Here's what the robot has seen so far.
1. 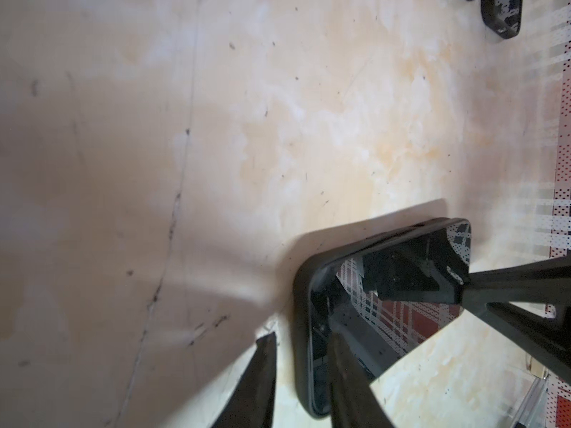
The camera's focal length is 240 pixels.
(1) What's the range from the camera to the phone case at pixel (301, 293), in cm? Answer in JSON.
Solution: {"value_cm": 10.4}
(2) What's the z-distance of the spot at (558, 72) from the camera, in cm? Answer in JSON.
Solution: {"value_cm": 36.7}
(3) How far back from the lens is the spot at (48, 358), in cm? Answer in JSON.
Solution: {"value_cm": 7.1}
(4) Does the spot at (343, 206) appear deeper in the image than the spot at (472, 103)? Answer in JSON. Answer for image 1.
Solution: {"value": false}
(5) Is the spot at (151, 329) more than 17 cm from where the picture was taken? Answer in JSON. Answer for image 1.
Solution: {"value": false}
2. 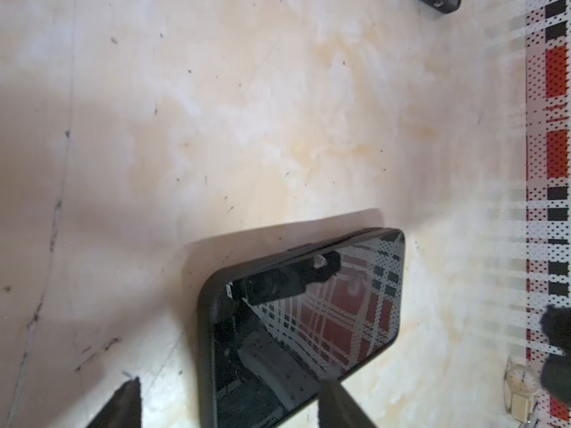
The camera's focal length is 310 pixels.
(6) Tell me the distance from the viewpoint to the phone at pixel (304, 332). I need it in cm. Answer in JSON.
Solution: {"value_cm": 15.0}
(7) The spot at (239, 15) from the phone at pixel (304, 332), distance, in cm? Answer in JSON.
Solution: {"value_cm": 13.7}
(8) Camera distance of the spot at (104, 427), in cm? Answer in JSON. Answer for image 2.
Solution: {"value_cm": 6.7}
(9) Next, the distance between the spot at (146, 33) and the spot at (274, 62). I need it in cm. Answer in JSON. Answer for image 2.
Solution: {"value_cm": 6.4}
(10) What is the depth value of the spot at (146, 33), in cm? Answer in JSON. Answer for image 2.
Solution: {"value_cm": 10.4}
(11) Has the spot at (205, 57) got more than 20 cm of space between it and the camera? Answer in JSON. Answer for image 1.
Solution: {"value": false}
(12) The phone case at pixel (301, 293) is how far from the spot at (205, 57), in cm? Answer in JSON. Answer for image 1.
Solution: {"value_cm": 9.1}
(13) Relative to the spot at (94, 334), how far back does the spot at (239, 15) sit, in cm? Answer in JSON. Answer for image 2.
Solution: {"value_cm": 4.4}
